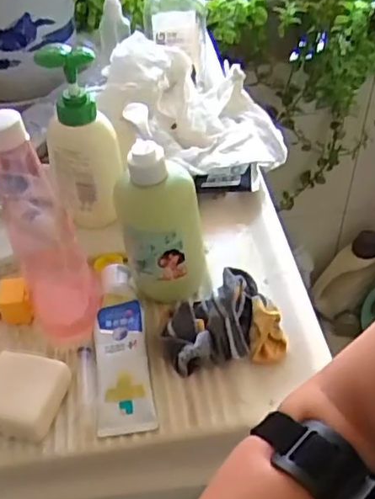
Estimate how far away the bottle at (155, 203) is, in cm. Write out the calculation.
Endpoints: (138, 102), (174, 303)
Physical size ~ 17.1 cm
Size in the image = sqrt((174 - 138)**2 + (303 - 102)**2) = 204 px
Focal length ~ 600 px
Distance = focal length * physical size / size in the image = 600 * 17.1 / 204 = 50.3 cm
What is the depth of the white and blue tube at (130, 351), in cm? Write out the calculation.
Endpoints: (121, 263), (127, 434)
Physical size ~ 15.0 cm
Size in the image = sqrt((127 - 121)**2 + (434 - 263)**2) = 171 px
Distance = focal length * physical size / size in the image = 600 * 15.0 / 171 = 52.6 cm
